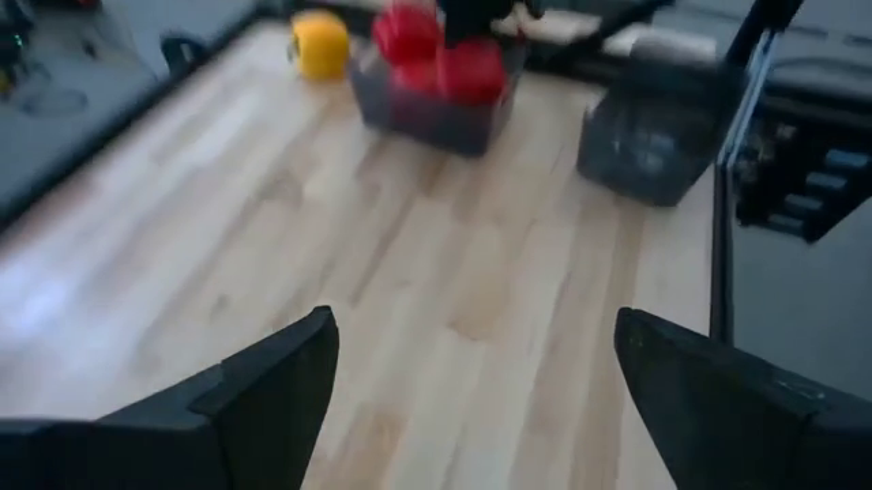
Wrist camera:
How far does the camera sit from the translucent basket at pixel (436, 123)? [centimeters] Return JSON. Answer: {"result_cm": 52.3}
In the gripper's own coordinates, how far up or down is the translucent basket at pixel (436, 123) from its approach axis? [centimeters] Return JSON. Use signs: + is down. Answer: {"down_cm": -1.8}
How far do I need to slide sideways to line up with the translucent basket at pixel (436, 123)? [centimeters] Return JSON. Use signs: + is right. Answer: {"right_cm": -1.6}
